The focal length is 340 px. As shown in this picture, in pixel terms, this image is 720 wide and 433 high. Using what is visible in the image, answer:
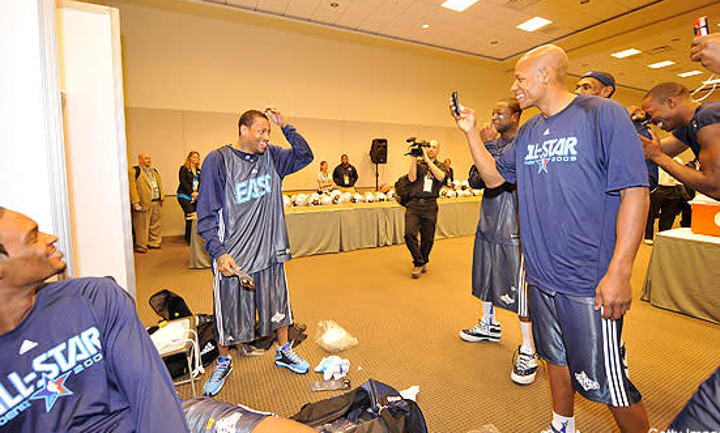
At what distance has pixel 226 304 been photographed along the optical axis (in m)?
2.15

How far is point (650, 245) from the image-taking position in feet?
19.8

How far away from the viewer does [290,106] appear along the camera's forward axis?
812cm

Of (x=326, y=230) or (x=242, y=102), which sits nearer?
(x=326, y=230)

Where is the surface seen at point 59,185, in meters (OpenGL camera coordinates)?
(-1.26, 0.13, -1.42)

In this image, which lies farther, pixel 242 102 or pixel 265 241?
pixel 242 102

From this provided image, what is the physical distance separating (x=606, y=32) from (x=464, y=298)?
749 centimetres

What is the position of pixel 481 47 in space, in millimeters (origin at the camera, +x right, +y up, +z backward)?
(3184, 4412, -8790)

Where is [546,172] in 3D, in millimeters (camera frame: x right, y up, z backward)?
(736, 175, -1315)

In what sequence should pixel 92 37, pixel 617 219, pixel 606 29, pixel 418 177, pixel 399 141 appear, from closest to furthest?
pixel 617 219
pixel 92 37
pixel 418 177
pixel 606 29
pixel 399 141

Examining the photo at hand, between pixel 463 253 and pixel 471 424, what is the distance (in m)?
4.04

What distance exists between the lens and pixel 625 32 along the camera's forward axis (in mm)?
7395

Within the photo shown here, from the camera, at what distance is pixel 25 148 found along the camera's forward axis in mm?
1366

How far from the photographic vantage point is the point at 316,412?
158 cm

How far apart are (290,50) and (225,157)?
6892 mm

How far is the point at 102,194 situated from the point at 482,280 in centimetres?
262

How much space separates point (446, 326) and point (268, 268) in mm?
1739

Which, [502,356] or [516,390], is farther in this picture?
[502,356]

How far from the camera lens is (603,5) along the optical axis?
6190mm

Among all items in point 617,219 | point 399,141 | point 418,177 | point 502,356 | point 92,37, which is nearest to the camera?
point 617,219

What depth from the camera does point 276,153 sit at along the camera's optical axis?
232 cm

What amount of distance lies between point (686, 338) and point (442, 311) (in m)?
2.00

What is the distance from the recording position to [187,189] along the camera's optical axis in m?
6.03
